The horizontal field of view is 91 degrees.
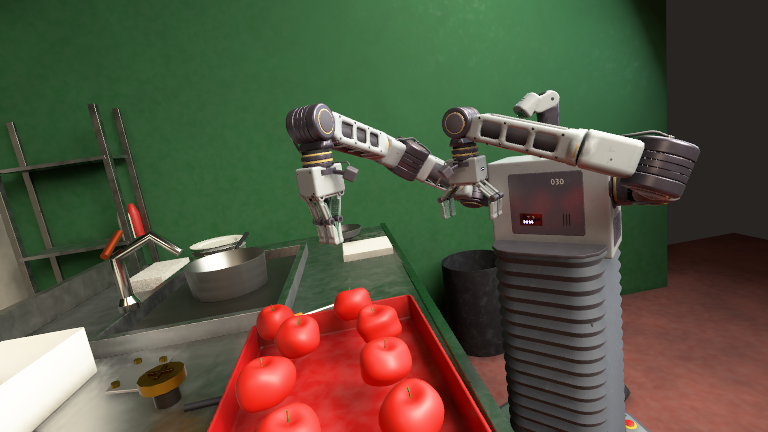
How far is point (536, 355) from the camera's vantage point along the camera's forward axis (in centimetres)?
116.2

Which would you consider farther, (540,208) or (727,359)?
(727,359)

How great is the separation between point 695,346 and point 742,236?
240.8 centimetres

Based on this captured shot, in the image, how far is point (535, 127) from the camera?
775mm

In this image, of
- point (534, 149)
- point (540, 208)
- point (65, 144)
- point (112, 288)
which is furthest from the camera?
point (65, 144)

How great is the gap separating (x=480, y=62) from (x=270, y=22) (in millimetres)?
1359

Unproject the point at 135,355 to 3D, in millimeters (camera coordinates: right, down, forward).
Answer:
(-761, 427, 1165)

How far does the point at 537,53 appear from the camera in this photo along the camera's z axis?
2.555 meters

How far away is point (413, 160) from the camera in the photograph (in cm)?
105.0

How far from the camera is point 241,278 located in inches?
58.64

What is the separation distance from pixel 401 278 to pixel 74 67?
92.11 inches

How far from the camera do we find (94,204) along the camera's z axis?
2397 millimetres

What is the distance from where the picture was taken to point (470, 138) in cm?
86.5

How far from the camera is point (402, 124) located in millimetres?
2532

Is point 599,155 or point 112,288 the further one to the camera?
point 112,288

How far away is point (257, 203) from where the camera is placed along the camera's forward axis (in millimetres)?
2512

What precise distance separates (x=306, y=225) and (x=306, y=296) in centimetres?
118.0

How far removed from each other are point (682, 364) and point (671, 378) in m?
0.164

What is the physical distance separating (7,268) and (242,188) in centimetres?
143.1

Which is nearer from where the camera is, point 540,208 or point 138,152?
point 540,208

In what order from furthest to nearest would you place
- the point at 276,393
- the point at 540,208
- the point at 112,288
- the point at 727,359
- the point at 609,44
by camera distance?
the point at 609,44, the point at 727,359, the point at 112,288, the point at 540,208, the point at 276,393

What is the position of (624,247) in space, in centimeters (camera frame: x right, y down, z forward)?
(182.0, 23.8, 288.0)

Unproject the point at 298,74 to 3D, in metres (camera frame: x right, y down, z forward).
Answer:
(-0.540, -0.894, 2.404)
